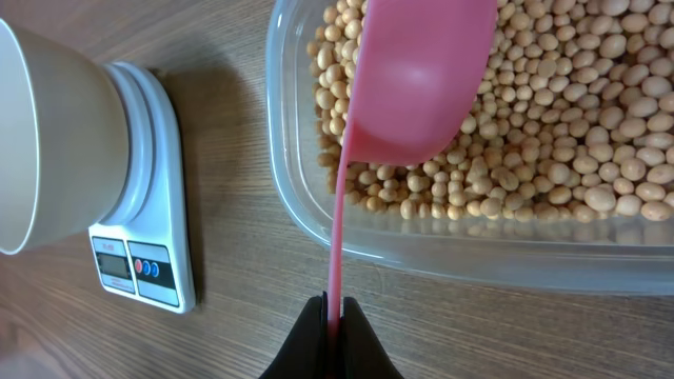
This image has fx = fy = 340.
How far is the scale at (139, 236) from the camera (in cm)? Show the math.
Actual size ≈ 21.4 cm
Edges: (122, 63), (145, 302)
Size in pixels = √((145 − 122)² + (302 − 63)²) = 240 px
Distance = focal length × actual size ÷ size in pixels = 340 × 21.4 ÷ 240 = 30.3 cm
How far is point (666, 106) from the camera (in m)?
0.103
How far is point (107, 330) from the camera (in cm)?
39.6
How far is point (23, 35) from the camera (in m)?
0.212
